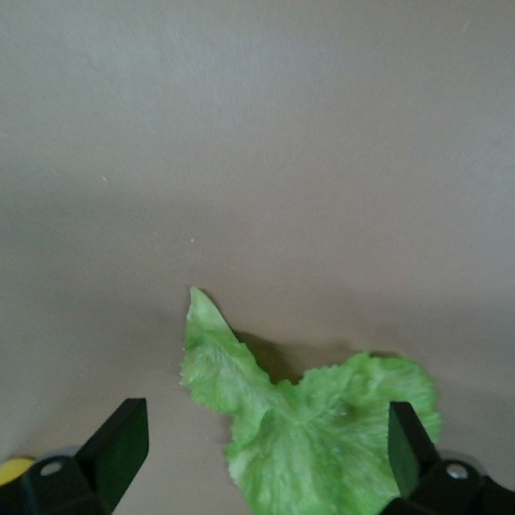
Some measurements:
distance, fingertips to the ruffled green lettuce leaf: 8 centimetres
